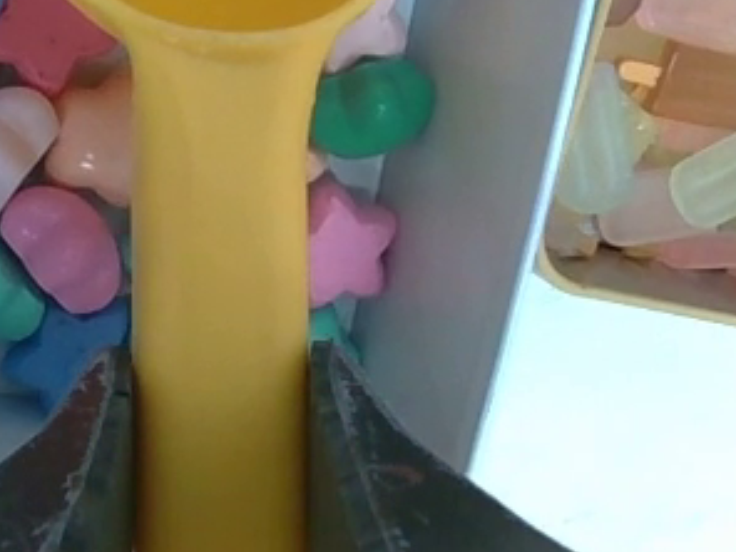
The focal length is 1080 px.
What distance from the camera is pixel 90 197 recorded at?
0.591ft

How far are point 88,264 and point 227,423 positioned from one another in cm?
6.8

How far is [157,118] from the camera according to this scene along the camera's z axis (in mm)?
115

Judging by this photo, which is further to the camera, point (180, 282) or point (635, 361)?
point (635, 361)

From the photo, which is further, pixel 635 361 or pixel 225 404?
pixel 635 361

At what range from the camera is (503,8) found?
0.166m

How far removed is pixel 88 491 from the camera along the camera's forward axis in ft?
0.298

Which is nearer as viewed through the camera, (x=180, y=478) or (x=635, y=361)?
(x=180, y=478)

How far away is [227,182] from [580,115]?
0.333ft

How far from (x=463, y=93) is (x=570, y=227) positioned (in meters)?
0.044

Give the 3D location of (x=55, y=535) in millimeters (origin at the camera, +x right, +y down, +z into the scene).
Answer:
(-24, 20, 82)

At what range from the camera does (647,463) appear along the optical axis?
25.4 centimetres

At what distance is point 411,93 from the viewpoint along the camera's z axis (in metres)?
0.184

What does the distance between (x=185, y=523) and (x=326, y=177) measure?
0.286 feet

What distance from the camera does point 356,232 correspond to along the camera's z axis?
190mm

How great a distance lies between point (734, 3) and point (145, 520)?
146mm

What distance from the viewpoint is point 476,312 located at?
16.4 cm

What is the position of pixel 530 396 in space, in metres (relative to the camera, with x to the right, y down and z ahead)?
(0.034, 0.026, 0.237)

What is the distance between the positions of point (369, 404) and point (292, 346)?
0.011 m

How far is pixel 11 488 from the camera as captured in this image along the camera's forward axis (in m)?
0.092

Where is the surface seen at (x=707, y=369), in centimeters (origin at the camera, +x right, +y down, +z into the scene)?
(7.5, 2.1, 25.1)
